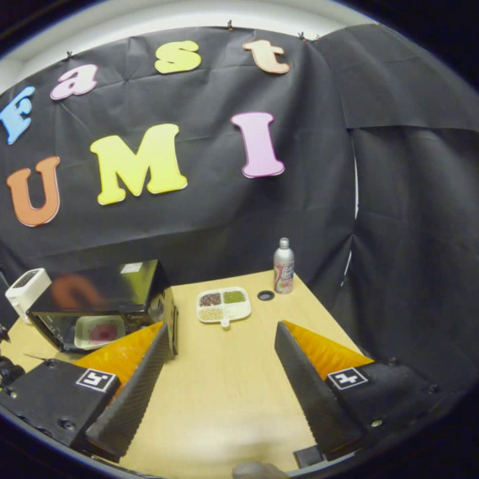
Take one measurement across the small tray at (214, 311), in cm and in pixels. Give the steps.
Real span ≈ 15.7 cm
Edge pixels: (196, 312), (250, 304)
Span in the image = √((250 - 196)² + (312 - 304)²) = 55 px
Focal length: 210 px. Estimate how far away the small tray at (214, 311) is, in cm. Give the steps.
Depth = focal length · real span / span in the image = 210 · 15.7 / 55 = 59.9 cm
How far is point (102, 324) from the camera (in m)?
0.470
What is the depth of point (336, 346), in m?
0.096
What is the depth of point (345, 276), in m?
0.848
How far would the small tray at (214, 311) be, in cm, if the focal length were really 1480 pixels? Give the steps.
Depth = focal length · real span / span in the image = 1480 · 15.7 / 55 = 422.5 cm
